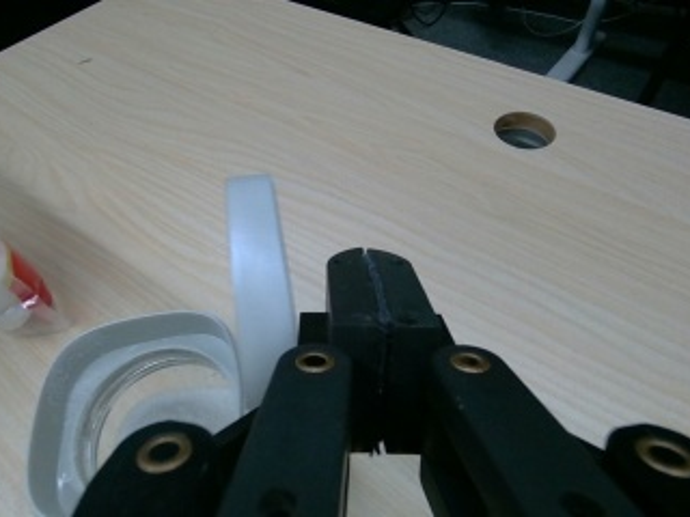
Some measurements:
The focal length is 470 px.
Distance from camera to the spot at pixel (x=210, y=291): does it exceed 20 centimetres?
yep
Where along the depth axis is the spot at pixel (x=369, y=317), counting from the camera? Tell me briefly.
Depth: 8.4 centimetres.
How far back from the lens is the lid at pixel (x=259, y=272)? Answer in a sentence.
It's 9.5 centimetres away.
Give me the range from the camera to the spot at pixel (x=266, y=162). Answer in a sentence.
The camera is 38.5 centimetres from the spot at pixel (x=266, y=162).
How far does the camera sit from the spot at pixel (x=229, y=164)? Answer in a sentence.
I'd say 38.6 centimetres.
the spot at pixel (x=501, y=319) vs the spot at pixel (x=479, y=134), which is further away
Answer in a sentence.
I think the spot at pixel (x=479, y=134).
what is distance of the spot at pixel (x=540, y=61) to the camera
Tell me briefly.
About 151.5 centimetres from the camera.
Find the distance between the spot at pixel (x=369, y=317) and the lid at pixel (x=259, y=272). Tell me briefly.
Somewhere around 2.5 centimetres.
